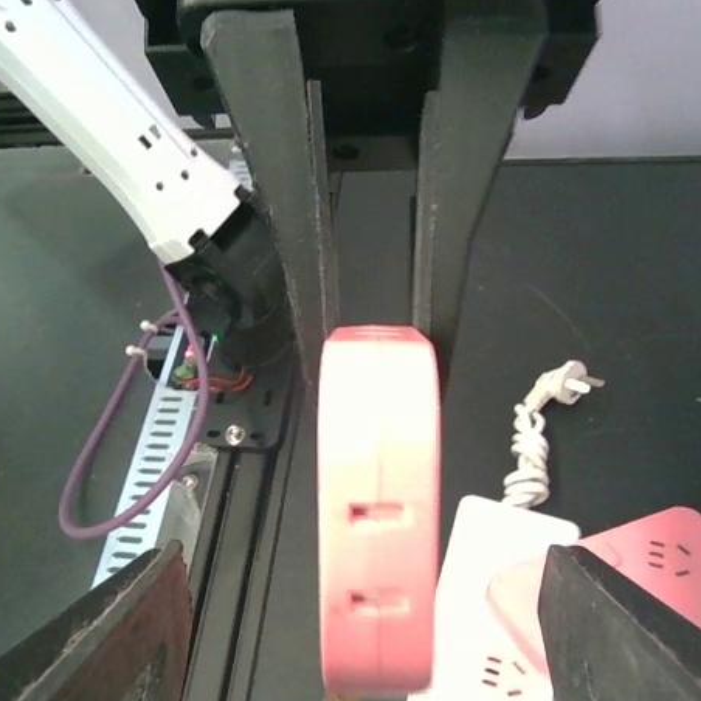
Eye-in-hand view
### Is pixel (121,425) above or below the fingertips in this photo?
above

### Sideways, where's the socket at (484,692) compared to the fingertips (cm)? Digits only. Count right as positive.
+7.1

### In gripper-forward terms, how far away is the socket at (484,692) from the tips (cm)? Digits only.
15.7

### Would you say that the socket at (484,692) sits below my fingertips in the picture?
yes

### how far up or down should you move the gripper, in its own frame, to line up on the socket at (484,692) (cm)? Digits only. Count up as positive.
-24.4

